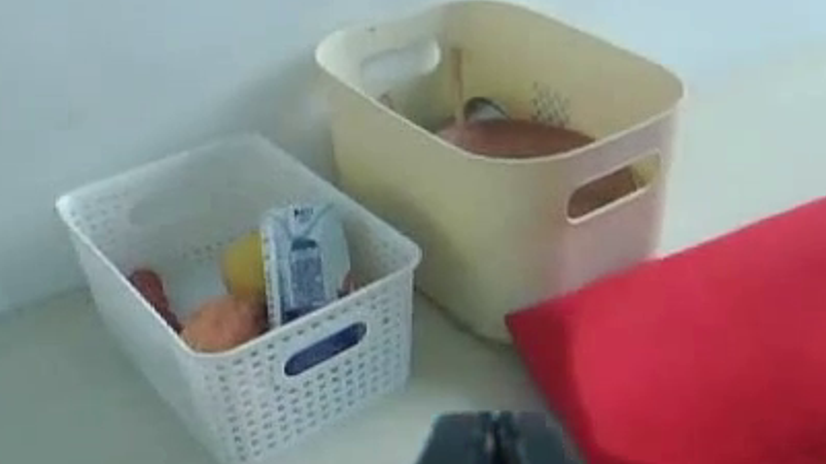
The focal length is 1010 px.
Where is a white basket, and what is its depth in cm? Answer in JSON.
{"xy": [169, 215], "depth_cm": 70.2}
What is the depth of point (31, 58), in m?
0.626
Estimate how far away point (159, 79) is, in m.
0.678
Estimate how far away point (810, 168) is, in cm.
83.9
